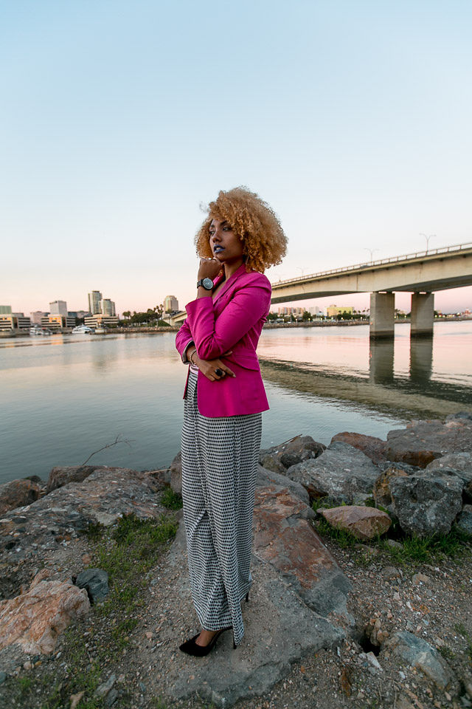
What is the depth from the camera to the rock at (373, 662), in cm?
195.7
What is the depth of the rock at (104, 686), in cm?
182.1
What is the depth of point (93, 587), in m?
2.55
